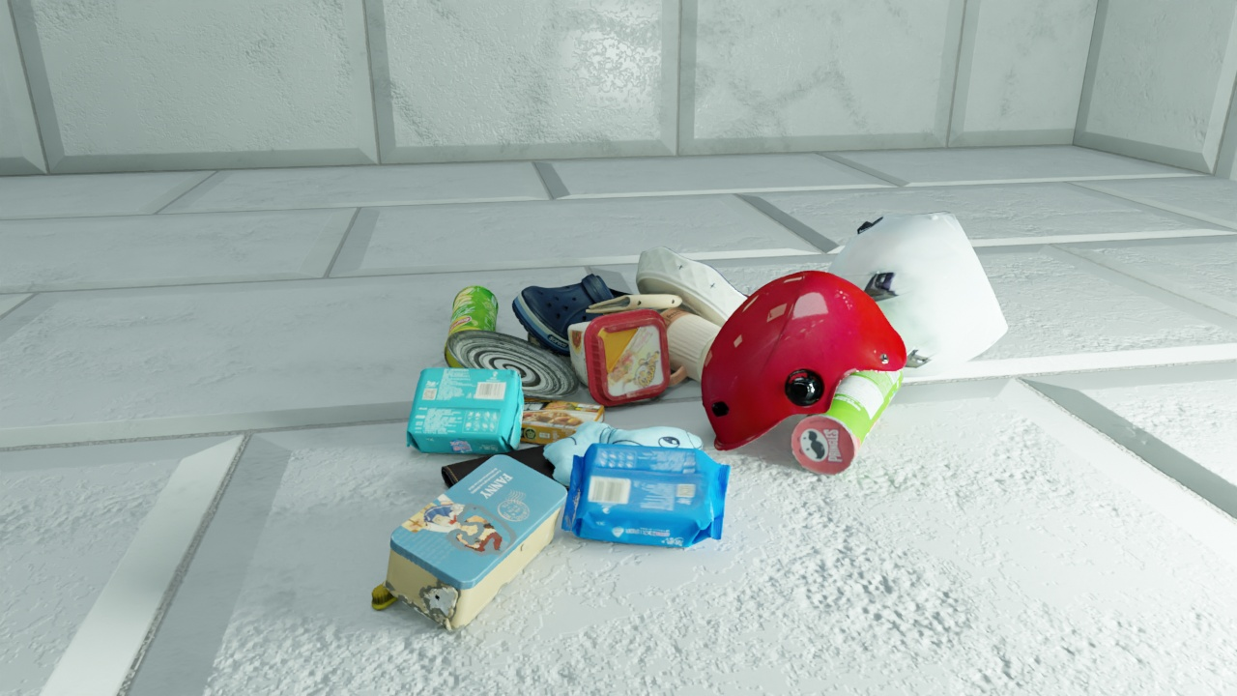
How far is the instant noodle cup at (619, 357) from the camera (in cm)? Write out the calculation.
Edges: (570, 357), (669, 357)
True size parallel to the image plane ≈ 13.0 cm
Size in pixels = 669 - 570 = 99 px
Focal length ≈ 890 px
Distance from the camera = focal length × true size / size in pixels = 890 × 13.0 / 99 = 116.9 cm
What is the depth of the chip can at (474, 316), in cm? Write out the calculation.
Edges: (475, 285), (462, 366)
True size parallel to the image plane ≈ 12.1 cm
Size in pixels = √((475 - 462)² + (366 - 285)²) = 82 px
Distance from the camera = focal length × true size / size in pixels = 890 × 12.1 / 82 = 131.3 cm
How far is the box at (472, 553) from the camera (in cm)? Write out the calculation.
Edges: (405, 603), (537, 471)
True size parallel to the image plane ≈ 16.5 cm
Size in pixels = √((537 - 405)² + (603 - 471)²) = 187 px
Distance from the camera = focal length × true size / size in pixels = 890 × 16.5 / 187 = 78.5 cm
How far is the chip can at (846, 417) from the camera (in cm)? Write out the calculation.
Edges: (874, 371), (810, 471)
True size parallel to the image plane ≈ 14.0 cm
Size in pixels = √((874 - 810)² + (471 - 371)²) = 119 px
Distance from the camera = focal length × true size / size in pixels = 890 × 14.0 / 119 = 104.7 cm
